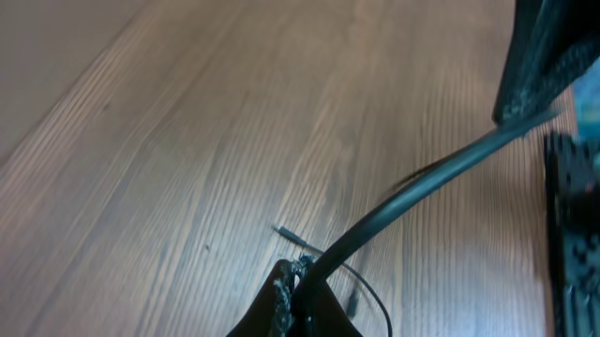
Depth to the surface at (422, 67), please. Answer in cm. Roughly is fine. 55
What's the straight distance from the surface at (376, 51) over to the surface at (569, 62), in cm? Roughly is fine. 47
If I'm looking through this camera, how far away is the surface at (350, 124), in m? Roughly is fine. 0.49
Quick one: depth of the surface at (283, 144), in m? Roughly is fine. 0.46
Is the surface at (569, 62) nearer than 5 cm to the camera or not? nope
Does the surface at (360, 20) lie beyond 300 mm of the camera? yep
